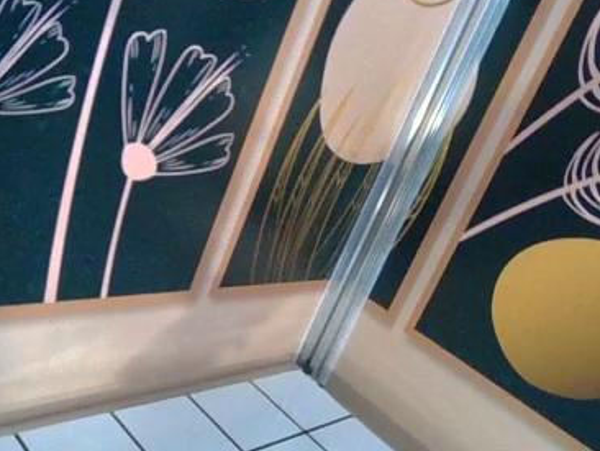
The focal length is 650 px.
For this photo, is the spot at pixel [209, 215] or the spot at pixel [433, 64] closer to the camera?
spot at pixel [209, 215]
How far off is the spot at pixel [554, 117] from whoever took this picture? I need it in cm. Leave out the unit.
73.8
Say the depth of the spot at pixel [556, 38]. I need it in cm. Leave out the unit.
73.9
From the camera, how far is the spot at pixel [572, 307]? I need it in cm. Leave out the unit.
72.2
